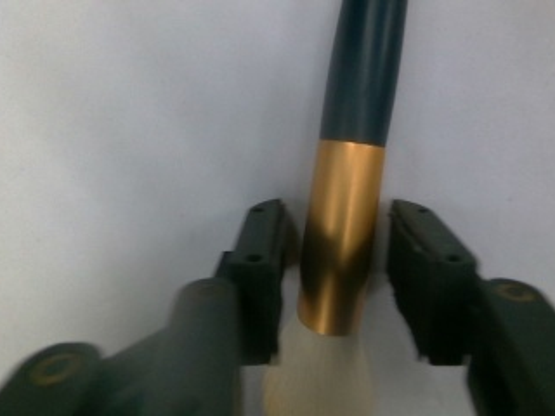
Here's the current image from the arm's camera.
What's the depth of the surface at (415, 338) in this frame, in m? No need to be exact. 0.08
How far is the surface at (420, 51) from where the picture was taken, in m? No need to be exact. 0.10
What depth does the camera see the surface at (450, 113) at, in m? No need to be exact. 0.10
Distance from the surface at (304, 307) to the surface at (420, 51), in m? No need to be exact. 0.07
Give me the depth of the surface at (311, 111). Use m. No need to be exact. 0.10
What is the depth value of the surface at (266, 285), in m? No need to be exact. 0.07
